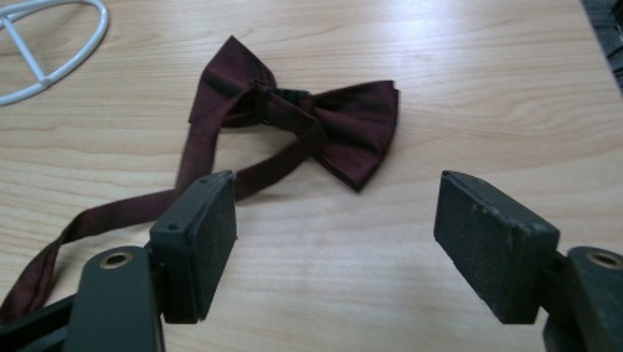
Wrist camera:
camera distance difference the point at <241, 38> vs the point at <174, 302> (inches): 6.3
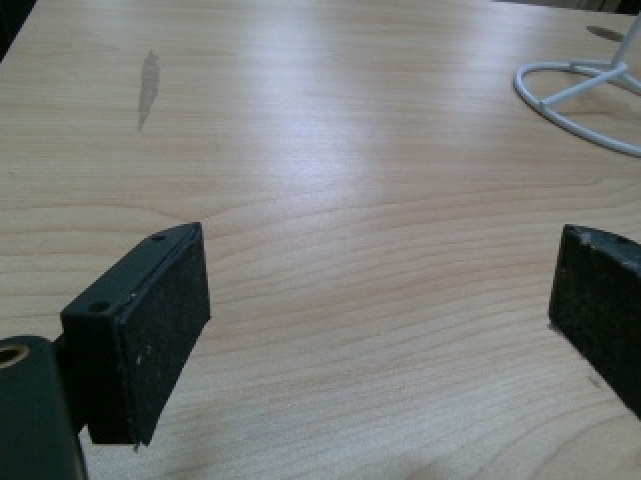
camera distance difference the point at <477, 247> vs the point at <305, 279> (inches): 1.0
